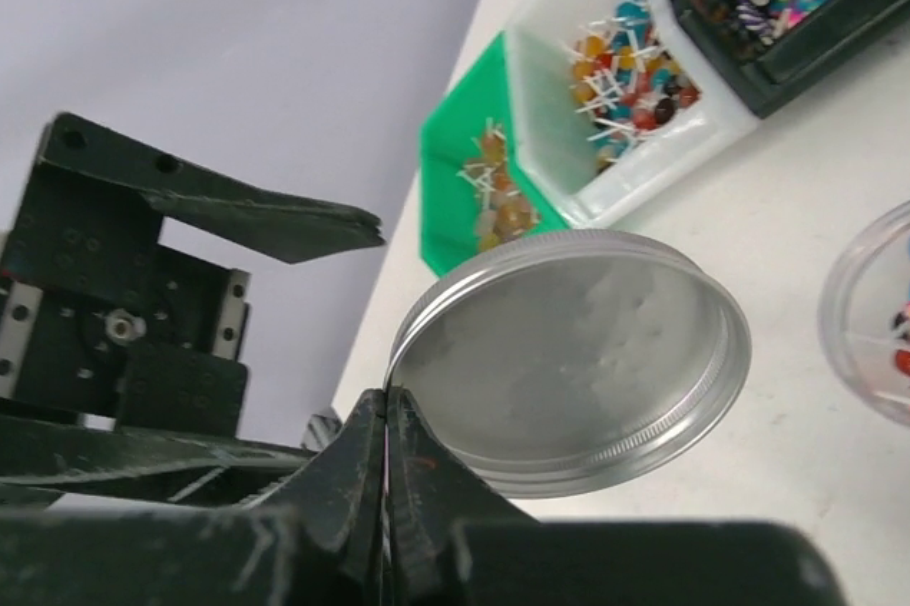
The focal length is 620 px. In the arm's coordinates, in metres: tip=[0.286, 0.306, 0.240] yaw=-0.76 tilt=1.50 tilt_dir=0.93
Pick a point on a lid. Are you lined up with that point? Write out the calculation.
Lid: at (572, 345)
Spot straight below the gripper: (497, 425)
Gap right in the picture ≈ 0.031 m
Gap up in the picture ≈ 0.008 m
Picture right, in the arm's axes = (cos(yaw), sin(yaw)) = (cos(-0.76), sin(-0.76)) = (0.725, -0.689)
Picture up, in the arm's axes = (-sin(yaw), cos(yaw)) = (0.689, 0.725)
Move = gap right × picture right + gap up × picture up = 0.031 × (0.725, -0.689) + 0.008 × (0.689, 0.725) = (0.028, -0.016) m
New position = tip + move = (0.286, 0.306) + (0.028, -0.016) = (0.314, 0.290) m
Length of the move = √(0.028² + (-0.016)²) = 0.032 m
Lined up (within 0.02 m)? 0.032 ≥ 0.02, so no
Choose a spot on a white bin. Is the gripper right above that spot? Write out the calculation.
White bin: at (605, 192)
Spot straight below the gripper: (497, 425)
Gap right in the picture ≈ -0.058 m (measured in the arm's xy plane; from this camera angle, the point appears right of the landing spot)
Gap up in the picture ≈ 0.202 m
Picture right, in the arm's axes = (cos(yaw), sin(yaw)) = (cos(-0.76), sin(-0.76)) = (0.725, -0.689)
Picture up, in the arm's axes = (-sin(yaw), cos(yaw)) = (0.689, 0.725)
Move = gap right × picture right + gap up × picture up = -0.058 × (0.725, -0.689) + 0.202 × (0.689, 0.725) = (0.097, 0.186) m
New position = tip + move = (0.286, 0.306) + (0.097, 0.186) = (0.383, 0.492) m
Length of the move = √(0.097² + 0.186²) = 0.210 m
Lined up (within 0.02 m)? 0.210 ≥ 0.02, so no
